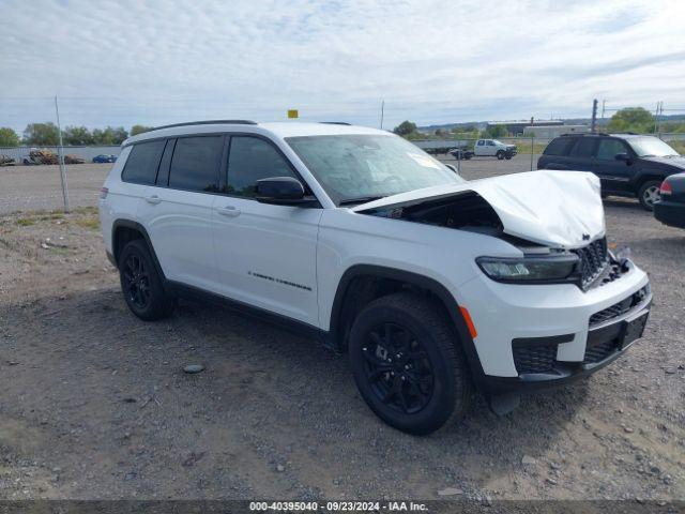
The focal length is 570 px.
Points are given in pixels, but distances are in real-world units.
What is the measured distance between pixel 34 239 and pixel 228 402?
7.28m

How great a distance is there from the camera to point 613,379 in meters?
4.10

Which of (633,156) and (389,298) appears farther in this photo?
(633,156)

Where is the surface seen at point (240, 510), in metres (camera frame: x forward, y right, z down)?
(2.84, -0.51, 1.26)

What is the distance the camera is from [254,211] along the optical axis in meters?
4.18

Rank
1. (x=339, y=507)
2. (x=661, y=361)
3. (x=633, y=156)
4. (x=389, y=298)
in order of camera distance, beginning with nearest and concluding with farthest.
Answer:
(x=339, y=507), (x=389, y=298), (x=661, y=361), (x=633, y=156)

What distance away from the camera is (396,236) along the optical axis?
131 inches

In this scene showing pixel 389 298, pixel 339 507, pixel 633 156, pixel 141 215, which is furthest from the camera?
pixel 633 156

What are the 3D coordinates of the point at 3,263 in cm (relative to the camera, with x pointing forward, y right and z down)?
(820, -485, 10)

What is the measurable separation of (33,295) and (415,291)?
206 inches

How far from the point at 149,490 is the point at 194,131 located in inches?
121

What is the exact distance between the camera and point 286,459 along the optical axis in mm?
3260

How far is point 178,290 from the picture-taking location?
5.11 meters

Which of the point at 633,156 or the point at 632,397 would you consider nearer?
the point at 632,397

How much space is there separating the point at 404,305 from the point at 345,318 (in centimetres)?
61

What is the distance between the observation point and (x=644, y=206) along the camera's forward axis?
39.7 ft

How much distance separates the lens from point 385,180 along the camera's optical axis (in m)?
4.22

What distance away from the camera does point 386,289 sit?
12.1 feet

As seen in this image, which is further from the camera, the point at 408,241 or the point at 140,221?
the point at 140,221

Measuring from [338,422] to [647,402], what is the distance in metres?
2.04

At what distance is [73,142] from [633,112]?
68.4 meters

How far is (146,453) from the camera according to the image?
11.0 feet

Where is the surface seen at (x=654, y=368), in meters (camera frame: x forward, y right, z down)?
(4.25, 2.32, 0.83)
